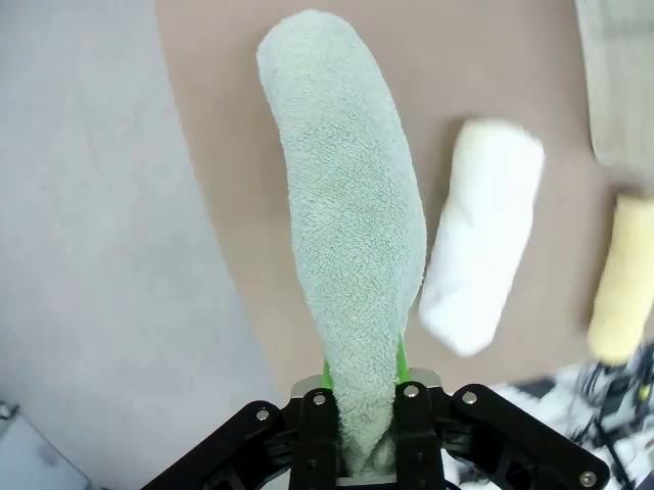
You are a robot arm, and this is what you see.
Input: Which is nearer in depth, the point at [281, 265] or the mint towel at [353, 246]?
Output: mint towel at [353, 246]
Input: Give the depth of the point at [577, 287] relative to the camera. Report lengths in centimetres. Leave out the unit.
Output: 39.9
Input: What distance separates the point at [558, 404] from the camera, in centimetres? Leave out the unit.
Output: 70.1
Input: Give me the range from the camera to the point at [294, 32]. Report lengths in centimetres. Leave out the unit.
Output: 19.1
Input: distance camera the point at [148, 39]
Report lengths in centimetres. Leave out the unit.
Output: 105.7
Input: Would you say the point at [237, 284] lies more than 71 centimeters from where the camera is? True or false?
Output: false
